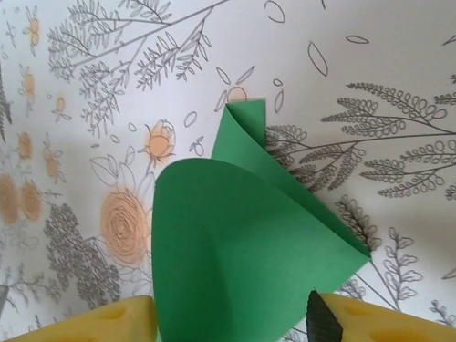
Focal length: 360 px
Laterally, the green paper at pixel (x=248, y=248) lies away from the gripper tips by 0.5 cm right.
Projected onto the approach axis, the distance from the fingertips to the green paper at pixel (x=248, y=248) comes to 2.5 cm.
